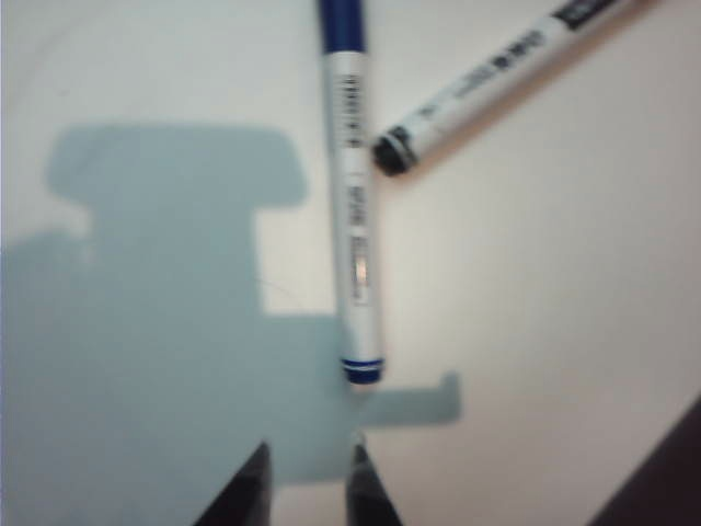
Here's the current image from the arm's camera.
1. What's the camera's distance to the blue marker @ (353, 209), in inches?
approx. 6.9 in
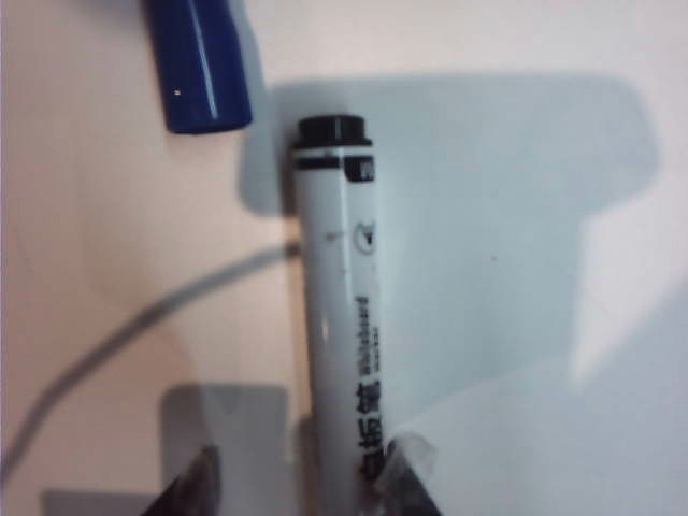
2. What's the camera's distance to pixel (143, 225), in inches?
approx. 4.3 in
